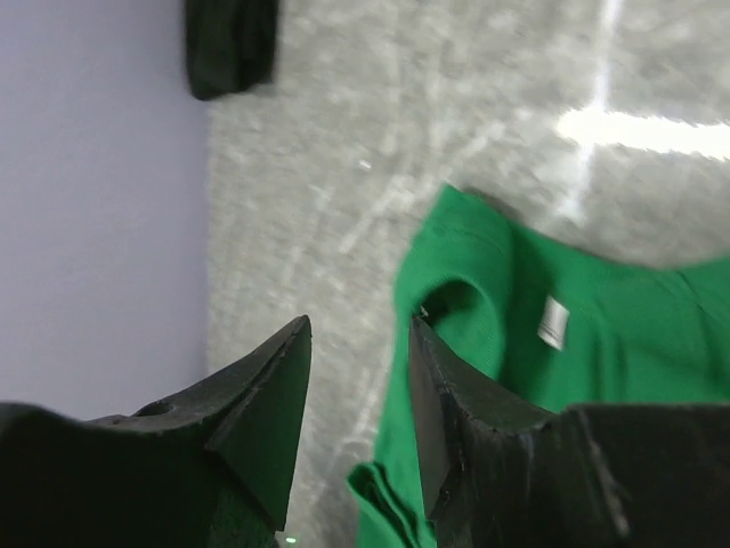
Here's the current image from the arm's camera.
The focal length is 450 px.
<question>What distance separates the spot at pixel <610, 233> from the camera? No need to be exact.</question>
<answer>roughly 17 centimeters</answer>
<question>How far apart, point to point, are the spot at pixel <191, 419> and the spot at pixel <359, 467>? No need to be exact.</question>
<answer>roughly 27 centimeters</answer>
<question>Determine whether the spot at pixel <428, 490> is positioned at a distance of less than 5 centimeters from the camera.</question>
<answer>no</answer>
